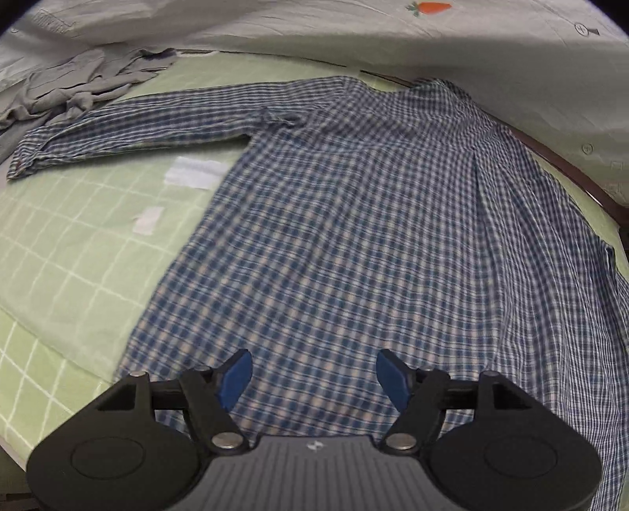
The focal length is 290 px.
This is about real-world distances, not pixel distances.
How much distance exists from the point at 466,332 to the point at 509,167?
1.004 feet

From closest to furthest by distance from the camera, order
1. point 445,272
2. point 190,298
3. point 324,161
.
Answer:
point 190,298 < point 445,272 < point 324,161

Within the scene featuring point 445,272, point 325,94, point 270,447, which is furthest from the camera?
point 325,94

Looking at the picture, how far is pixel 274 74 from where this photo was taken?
374 millimetres

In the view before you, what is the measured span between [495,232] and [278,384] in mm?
250

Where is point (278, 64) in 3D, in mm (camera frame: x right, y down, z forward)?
(-61, -378, 398)

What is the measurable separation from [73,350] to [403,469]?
0.211 m

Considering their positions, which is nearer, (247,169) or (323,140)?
(247,169)

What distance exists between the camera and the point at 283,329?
18.6 centimetres

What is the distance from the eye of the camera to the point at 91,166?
23.2cm

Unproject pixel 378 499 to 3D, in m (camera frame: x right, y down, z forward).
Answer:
(0.012, 0.040, 0.043)

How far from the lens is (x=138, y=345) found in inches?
6.37

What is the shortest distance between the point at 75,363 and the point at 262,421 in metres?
0.136

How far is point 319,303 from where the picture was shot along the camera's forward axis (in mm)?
199

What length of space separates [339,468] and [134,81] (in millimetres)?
543

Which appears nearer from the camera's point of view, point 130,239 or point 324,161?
point 130,239

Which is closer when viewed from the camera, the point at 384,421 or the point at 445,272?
the point at 384,421

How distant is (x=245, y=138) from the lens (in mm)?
274

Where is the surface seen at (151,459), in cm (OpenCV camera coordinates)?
(-3.5, 3.8, 4.9)

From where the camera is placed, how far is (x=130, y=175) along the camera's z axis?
231 millimetres

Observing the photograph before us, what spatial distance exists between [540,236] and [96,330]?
42.9 centimetres

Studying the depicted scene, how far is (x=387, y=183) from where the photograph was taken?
0.882 feet

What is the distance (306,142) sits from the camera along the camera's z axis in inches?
10.98
